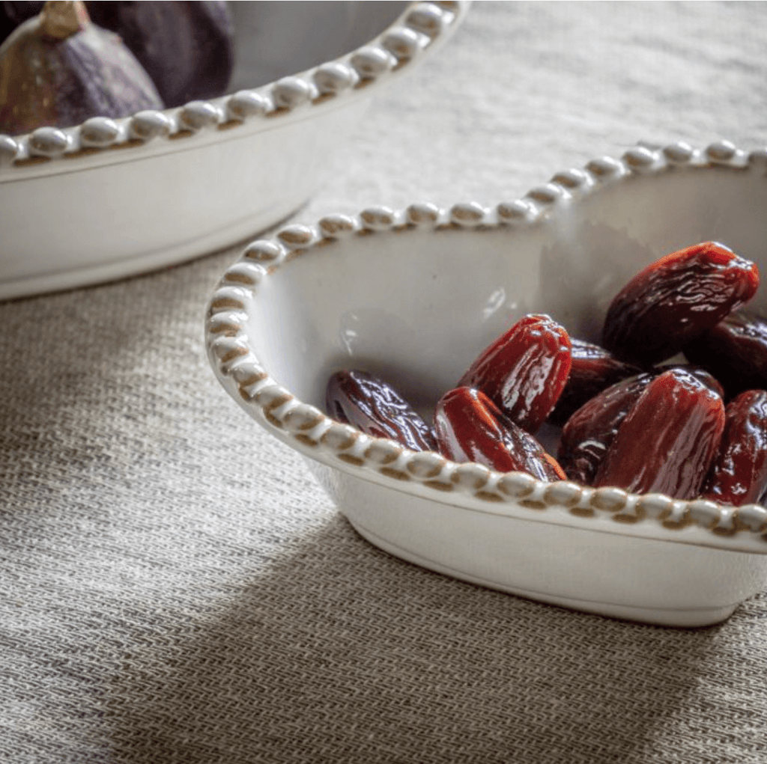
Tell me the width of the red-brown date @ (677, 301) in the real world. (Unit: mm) 21 millimeters wide.
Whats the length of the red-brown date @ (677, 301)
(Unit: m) It's 0.04 meters long.
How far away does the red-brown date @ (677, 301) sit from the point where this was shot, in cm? 49 centimeters from the camera.
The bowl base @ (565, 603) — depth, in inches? Close to 18 inches.
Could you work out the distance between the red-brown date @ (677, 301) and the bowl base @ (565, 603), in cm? It's about 8 centimeters.
